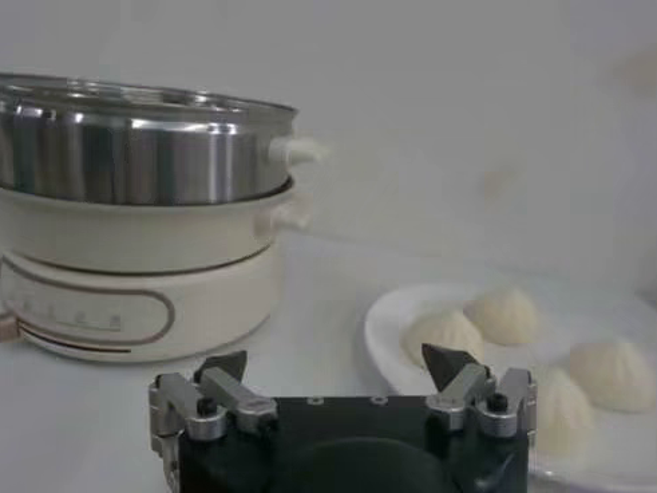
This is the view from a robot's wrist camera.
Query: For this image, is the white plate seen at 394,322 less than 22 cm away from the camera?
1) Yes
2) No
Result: 2)
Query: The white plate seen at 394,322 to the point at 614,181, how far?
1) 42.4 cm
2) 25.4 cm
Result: 1)
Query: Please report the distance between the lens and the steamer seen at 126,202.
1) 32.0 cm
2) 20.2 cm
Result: 1)
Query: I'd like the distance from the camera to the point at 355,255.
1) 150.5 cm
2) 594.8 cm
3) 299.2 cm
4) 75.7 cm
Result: 4)
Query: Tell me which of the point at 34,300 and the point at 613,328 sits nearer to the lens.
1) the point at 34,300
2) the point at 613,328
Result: 1)
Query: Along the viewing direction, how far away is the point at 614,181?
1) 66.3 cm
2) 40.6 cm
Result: 1)
